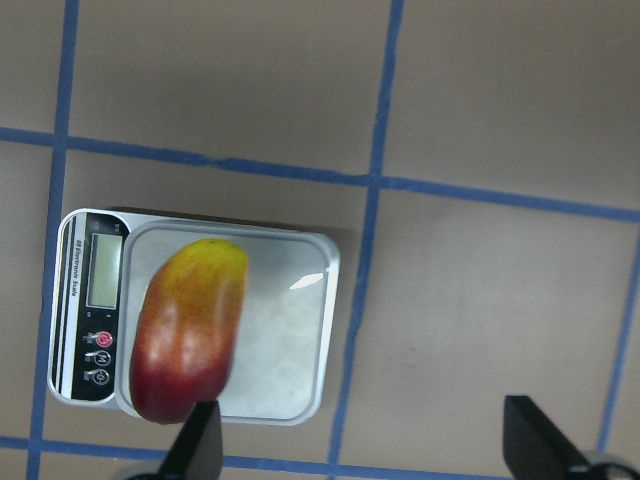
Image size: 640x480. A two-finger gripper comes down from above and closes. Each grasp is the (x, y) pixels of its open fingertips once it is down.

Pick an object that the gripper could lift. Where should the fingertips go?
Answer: [[126, 314], [255, 335]]

